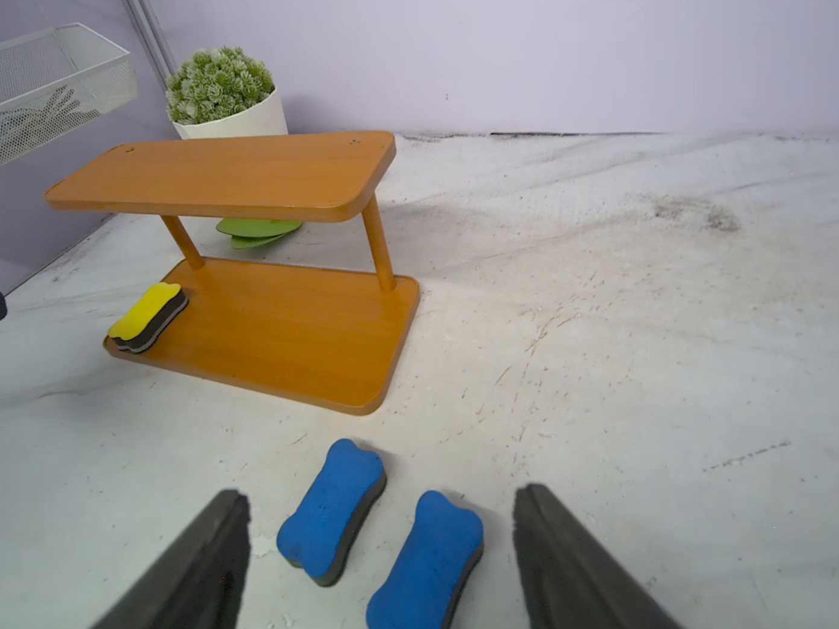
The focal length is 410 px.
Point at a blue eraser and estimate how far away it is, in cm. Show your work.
Position in the image: (415, 600)
Endpoints: (396, 561), (460, 592)
Size in pixels = √((460 − 396)² + (592 − 561)²) = 71 px
Physical size ≈ 3.4 cm
Distance from the camera = focal length × physical size / size in pixels = 410 × 3.4 / 71 = 19.6 cm
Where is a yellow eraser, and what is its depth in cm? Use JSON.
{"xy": [130, 325], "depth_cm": 38.1}
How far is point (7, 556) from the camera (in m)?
0.27
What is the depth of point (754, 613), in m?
0.19
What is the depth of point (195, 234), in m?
0.55
